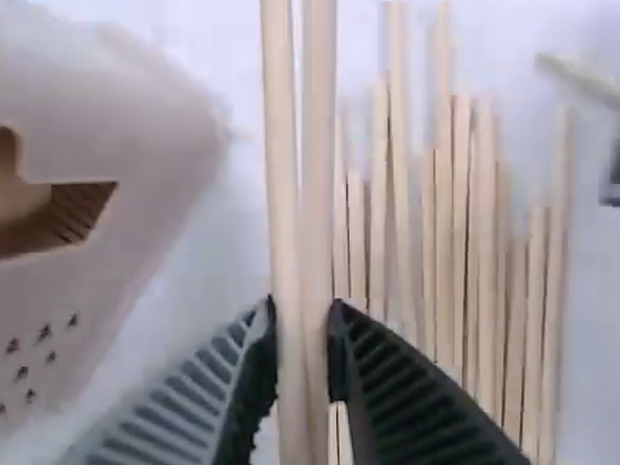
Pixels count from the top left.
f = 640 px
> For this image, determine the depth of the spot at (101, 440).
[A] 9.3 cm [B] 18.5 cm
[A] 9.3 cm
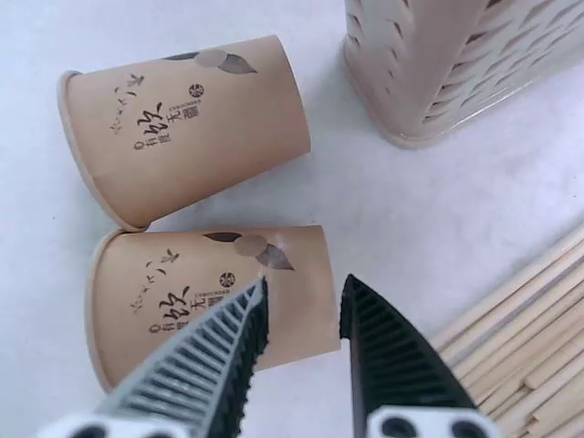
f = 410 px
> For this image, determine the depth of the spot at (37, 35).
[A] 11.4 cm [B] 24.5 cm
[B] 24.5 cm
